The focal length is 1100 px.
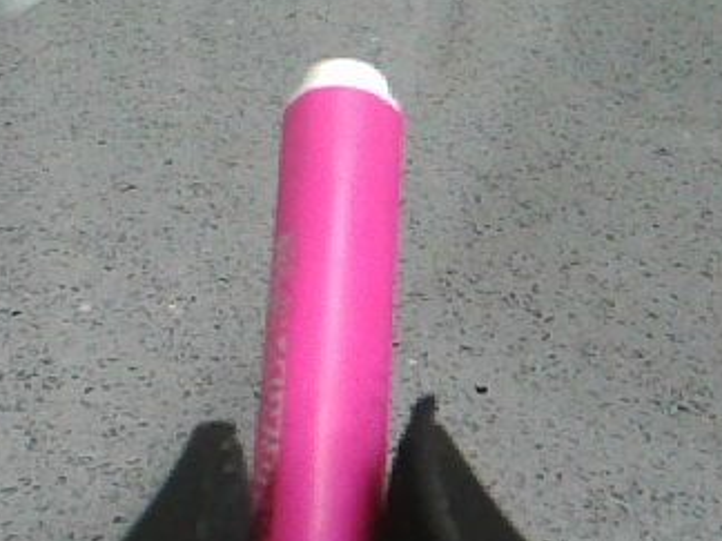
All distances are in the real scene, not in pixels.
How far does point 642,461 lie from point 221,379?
12.1 cm

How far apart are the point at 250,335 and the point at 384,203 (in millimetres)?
223

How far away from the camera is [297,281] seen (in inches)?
4.47

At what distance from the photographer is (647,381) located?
337 millimetres

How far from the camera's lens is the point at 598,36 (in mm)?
494

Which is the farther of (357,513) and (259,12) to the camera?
(259,12)

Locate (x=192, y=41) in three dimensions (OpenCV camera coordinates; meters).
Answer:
(-0.072, -0.098, 0.462)

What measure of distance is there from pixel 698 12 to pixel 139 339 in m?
0.326

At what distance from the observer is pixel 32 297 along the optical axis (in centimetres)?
34.2

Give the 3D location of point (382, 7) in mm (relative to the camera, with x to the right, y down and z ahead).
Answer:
(10, -120, 496)

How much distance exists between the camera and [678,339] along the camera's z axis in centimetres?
35.2

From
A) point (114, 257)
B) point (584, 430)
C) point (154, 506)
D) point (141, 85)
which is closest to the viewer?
point (154, 506)

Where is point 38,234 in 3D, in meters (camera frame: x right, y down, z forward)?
(-0.107, -0.012, 0.363)

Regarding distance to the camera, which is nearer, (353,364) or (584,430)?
(353,364)

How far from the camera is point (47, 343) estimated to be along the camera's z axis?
327 mm

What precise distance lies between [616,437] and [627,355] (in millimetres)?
34

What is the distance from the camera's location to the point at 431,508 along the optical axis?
0.312 feet

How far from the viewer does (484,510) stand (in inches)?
3.78

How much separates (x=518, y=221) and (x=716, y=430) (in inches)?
3.99

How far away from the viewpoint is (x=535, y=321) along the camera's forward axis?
353 mm

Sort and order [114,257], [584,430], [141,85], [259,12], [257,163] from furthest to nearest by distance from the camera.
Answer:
[259,12] → [141,85] → [257,163] → [114,257] → [584,430]

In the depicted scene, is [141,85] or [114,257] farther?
[141,85]

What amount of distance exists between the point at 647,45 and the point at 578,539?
27.0cm
